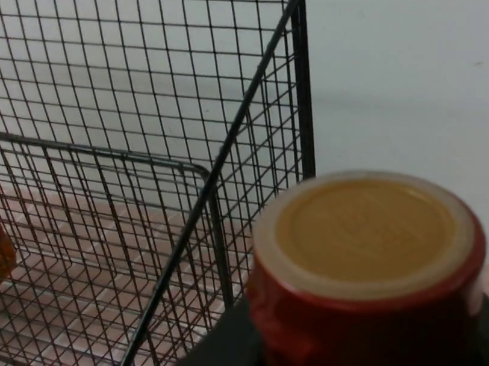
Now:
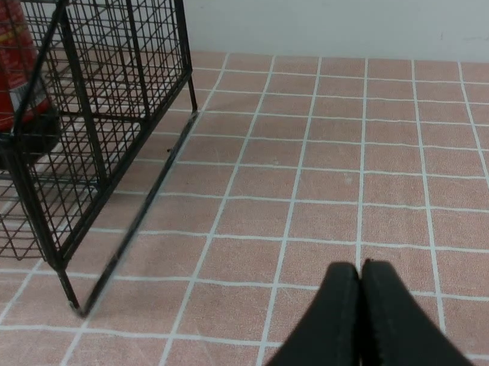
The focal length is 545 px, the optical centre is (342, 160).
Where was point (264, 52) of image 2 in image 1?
hidden
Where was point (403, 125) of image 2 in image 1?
out of view
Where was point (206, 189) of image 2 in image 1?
out of view
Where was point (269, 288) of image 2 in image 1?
out of view
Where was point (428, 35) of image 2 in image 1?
out of view
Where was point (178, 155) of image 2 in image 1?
out of view
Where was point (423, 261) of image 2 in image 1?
out of view
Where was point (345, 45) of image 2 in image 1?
out of view
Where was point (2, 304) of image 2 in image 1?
out of view
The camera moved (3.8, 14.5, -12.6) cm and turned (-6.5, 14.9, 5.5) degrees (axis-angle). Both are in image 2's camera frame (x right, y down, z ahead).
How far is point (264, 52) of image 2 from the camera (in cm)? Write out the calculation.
In image 1: hidden, so can't triangulate
Depth ~ 61.1 cm
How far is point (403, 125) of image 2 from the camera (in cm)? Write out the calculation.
In image 1: out of view, so can't triangulate
Depth ~ 50.0 cm
